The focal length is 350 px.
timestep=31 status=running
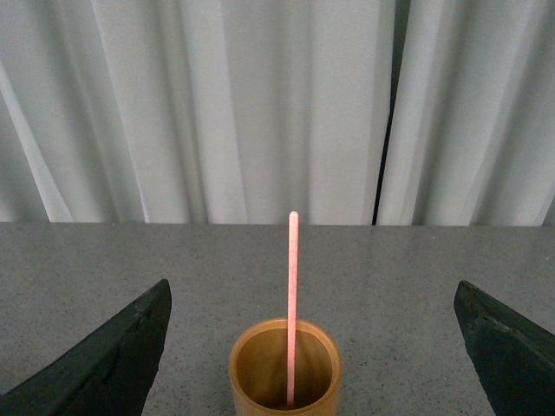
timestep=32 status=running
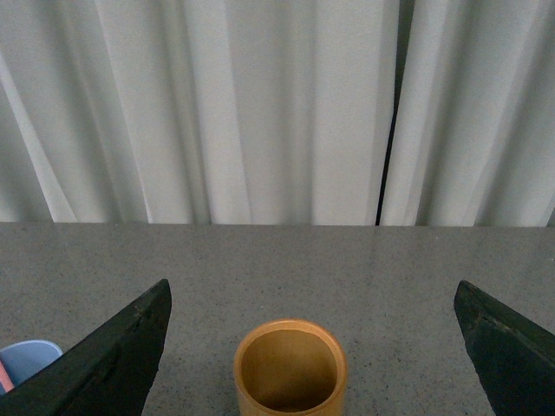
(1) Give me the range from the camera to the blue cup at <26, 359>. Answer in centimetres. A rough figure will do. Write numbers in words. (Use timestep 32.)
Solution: Thirty centimetres.
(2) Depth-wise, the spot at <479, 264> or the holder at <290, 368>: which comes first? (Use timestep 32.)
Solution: The holder at <290, 368>.
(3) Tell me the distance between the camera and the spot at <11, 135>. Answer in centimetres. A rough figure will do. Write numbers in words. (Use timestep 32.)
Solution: Sixty-one centimetres.
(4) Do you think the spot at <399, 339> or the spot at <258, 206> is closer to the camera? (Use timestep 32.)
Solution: The spot at <399, 339>.
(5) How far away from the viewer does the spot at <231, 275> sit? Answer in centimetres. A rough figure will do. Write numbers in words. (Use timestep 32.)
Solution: Fifty-three centimetres.
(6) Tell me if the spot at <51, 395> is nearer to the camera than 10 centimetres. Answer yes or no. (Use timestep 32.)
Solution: Yes.
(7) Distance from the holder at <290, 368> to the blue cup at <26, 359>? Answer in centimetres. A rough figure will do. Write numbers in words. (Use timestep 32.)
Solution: Twenty-three centimetres.
